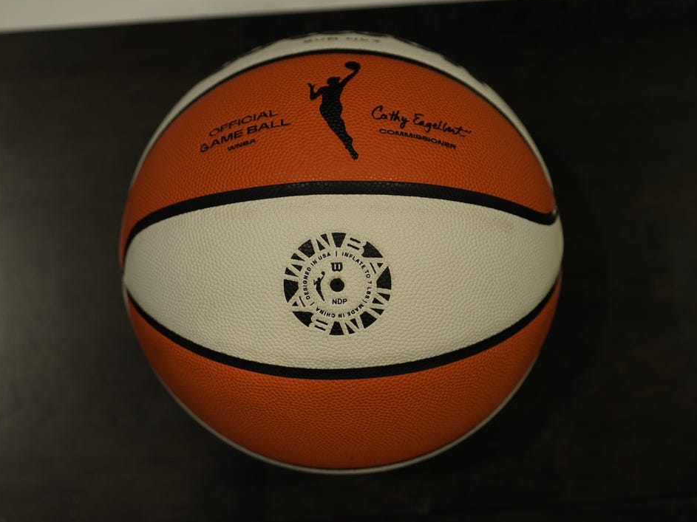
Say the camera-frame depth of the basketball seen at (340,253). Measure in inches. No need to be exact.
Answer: Somewhere near 17 in.
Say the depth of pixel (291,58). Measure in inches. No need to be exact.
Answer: Somewhere near 20 in.
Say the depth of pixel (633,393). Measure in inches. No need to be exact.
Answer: Somewhere near 24 in.
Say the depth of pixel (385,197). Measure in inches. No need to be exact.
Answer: Somewhere near 17 in.
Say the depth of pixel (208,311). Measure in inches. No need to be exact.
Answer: Somewhere near 18 in.
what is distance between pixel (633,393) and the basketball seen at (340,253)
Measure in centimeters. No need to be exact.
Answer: They're about 30 cm apart.
